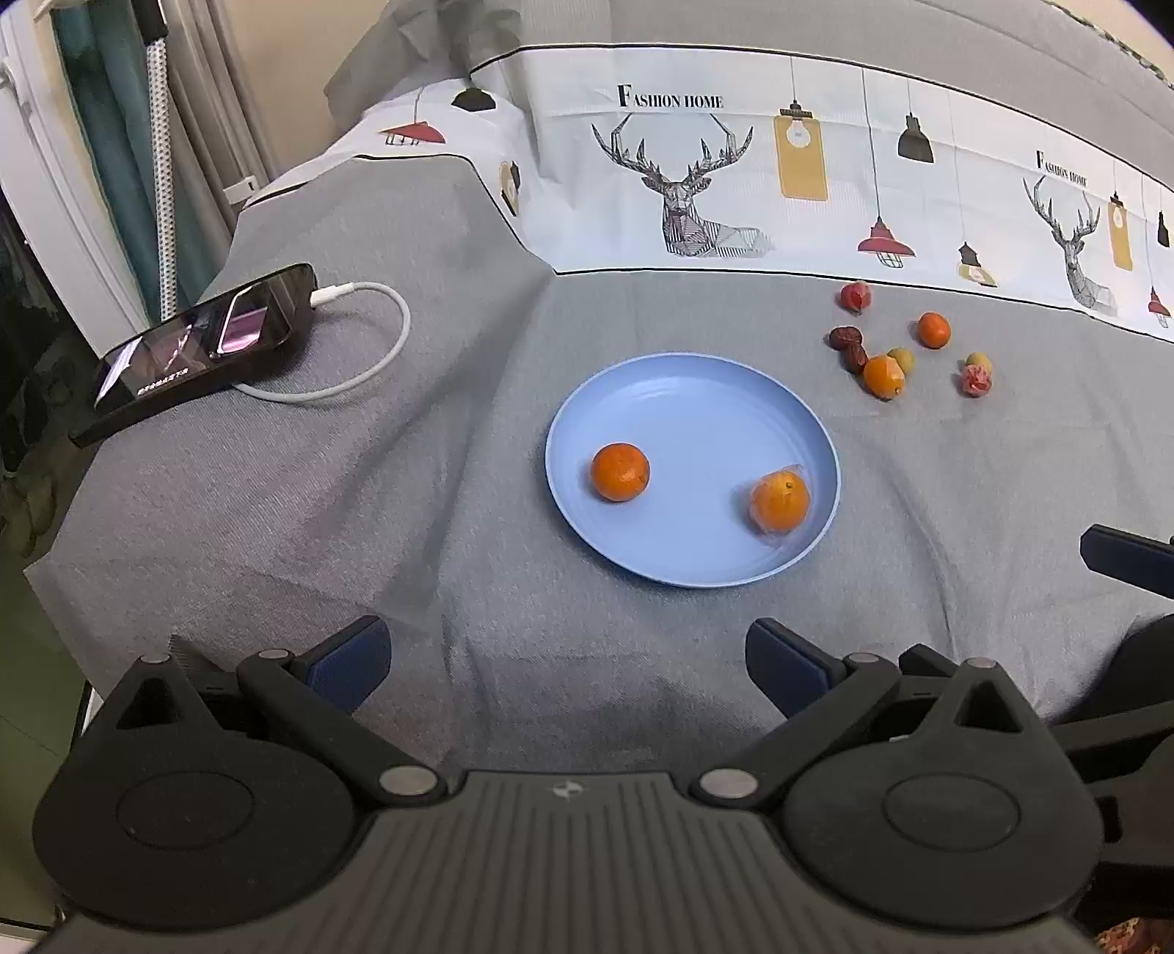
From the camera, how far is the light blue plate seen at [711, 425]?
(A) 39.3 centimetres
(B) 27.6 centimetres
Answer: (A)
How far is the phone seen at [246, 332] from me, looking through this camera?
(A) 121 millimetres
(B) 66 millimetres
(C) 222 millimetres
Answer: (C)
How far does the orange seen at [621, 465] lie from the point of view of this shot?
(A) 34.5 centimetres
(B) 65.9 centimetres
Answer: (A)
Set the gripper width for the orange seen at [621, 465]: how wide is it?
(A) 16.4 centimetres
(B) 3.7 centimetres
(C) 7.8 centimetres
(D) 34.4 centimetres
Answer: (B)
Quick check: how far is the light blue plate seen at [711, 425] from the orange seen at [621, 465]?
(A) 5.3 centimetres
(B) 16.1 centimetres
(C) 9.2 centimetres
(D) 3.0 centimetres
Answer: (C)
